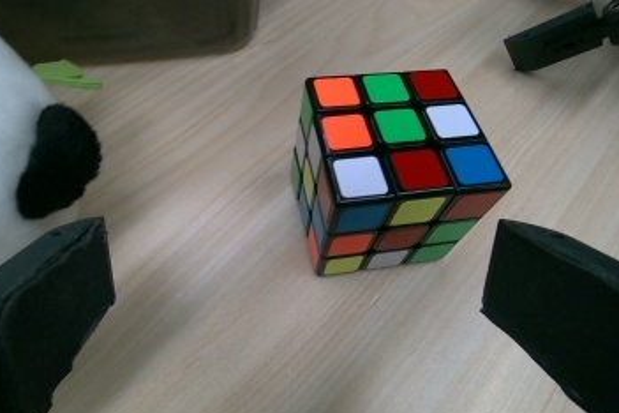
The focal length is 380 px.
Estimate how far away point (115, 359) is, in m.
0.145
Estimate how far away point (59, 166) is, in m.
0.109
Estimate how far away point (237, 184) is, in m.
0.186
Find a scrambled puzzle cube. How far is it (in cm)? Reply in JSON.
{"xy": [399, 179], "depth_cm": 11.8}
